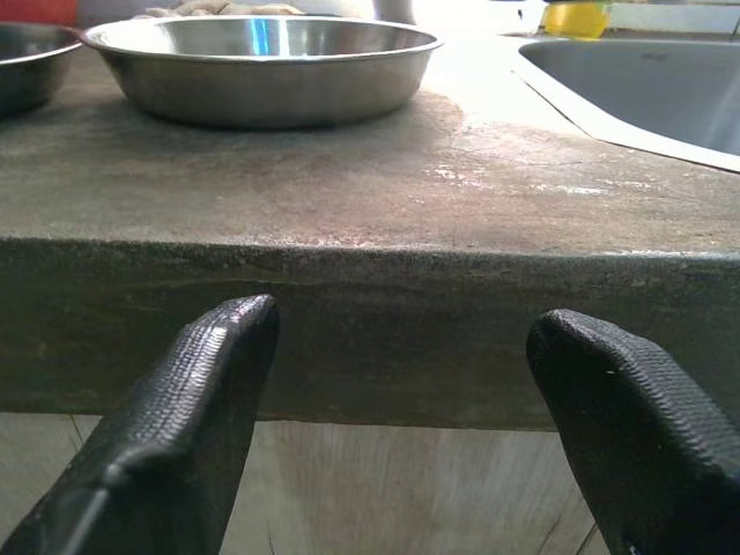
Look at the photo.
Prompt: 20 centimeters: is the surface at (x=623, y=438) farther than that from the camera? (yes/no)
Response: No

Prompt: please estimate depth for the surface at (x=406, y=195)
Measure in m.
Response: About 0.159 meters.

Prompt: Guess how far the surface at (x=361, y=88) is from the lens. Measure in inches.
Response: 8.1 inches.

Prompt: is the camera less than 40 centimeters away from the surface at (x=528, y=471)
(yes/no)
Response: Yes

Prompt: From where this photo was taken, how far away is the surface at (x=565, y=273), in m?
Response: Roughly 0.131 meters from the viewpoint.

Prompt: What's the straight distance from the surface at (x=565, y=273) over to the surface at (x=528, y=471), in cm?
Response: I get 12.8 centimeters.

